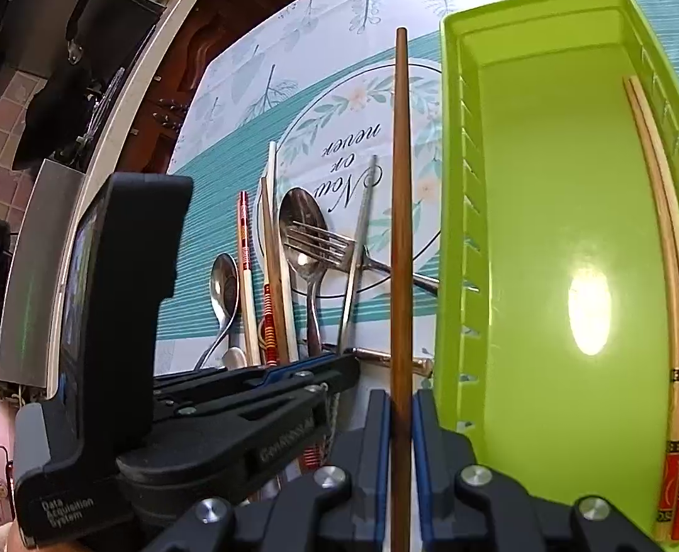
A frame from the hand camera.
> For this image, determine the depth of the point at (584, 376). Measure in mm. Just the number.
139
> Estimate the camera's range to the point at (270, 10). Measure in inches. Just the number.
31.6
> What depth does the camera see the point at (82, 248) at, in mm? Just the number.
105
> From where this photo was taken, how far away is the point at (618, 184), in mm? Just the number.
149
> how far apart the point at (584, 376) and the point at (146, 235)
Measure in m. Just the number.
0.175
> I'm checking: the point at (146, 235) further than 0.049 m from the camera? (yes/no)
Yes.
